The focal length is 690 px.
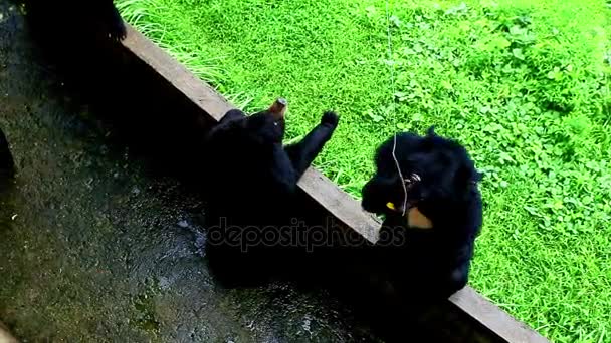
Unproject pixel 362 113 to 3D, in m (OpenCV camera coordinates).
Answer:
(0.42, -0.43, 5.10)

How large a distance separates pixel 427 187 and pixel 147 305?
2006 millimetres

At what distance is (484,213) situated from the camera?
4711 millimetres

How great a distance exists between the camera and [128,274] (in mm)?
4438

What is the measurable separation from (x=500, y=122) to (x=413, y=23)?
3.76ft

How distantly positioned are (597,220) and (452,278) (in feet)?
5.45

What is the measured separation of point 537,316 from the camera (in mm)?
4297

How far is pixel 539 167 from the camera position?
4.95 meters

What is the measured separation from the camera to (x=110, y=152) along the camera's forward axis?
4906 mm

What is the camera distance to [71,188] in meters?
4.74

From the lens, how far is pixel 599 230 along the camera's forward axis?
473cm

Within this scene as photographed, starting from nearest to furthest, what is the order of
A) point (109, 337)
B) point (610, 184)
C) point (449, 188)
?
1. point (449, 188)
2. point (109, 337)
3. point (610, 184)

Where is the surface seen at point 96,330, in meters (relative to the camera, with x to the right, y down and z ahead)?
(-1.27, 0.97, 4.18)

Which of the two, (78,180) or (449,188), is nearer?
(449,188)

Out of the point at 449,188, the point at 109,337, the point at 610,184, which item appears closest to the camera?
the point at 449,188

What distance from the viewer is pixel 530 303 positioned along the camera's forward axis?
4.34m

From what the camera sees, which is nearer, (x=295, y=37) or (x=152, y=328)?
(x=152, y=328)

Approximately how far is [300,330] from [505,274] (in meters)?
1.37

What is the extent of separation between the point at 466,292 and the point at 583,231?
4.30ft

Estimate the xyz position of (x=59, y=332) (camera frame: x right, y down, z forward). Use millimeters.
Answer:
(-1477, 970, 4137)

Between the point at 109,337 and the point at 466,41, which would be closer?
the point at 109,337

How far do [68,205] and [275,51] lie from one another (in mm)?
1940

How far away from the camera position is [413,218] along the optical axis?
11.8ft
